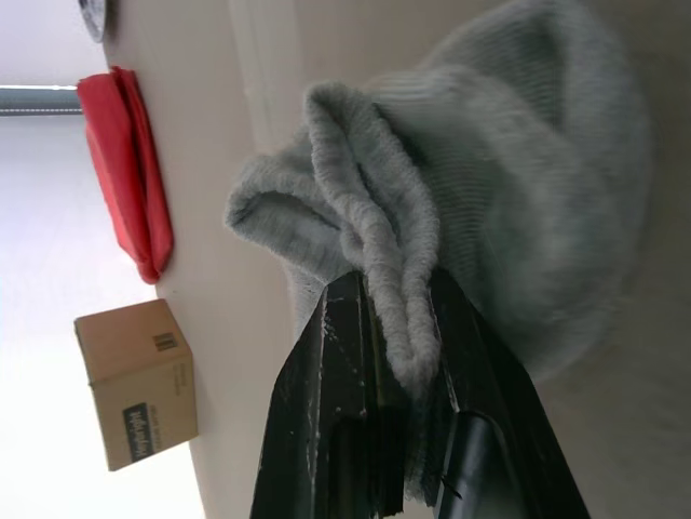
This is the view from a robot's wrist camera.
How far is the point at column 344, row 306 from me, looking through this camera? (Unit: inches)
The estimated depth of the point at column 344, row 306 from the camera is 2.8 inches.
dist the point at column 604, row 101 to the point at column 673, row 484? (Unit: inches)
The point at column 604, row 101 and the point at column 673, row 484 are 2.9 inches apart.
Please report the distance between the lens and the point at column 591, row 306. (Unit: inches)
The z-distance from the camera to the point at column 591, row 306 is 2.9 inches.
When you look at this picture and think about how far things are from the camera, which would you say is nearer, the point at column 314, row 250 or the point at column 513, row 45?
Between the point at column 314, row 250 and the point at column 513, row 45, the one more in the foreground is the point at column 513, row 45.
